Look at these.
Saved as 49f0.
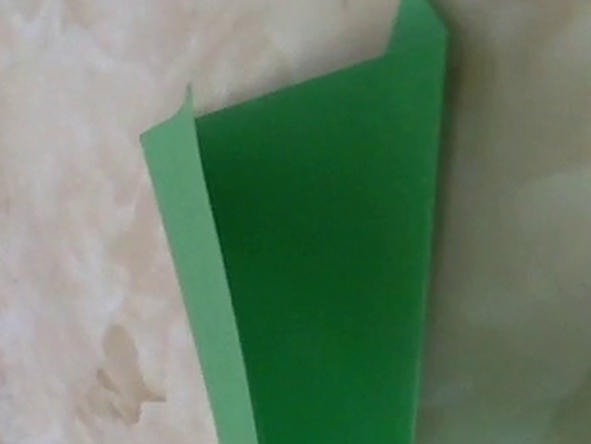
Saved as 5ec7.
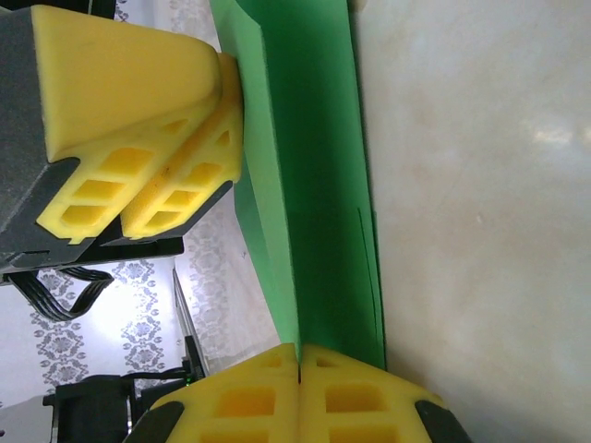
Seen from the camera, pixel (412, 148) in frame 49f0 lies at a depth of 4 in.
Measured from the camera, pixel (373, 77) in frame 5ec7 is 3 in away.
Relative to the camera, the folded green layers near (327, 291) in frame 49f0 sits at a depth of 5 in.
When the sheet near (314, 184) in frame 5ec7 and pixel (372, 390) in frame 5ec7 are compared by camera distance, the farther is the sheet near (314, 184) in frame 5ec7.
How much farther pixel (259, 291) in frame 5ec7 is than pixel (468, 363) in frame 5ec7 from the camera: 4 in.
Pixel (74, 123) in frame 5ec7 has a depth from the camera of 3 in.
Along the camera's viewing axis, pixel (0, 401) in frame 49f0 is 14 in out.
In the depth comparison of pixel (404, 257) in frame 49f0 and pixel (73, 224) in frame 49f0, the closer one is pixel (404, 257) in frame 49f0.
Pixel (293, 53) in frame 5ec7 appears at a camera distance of 3 in.
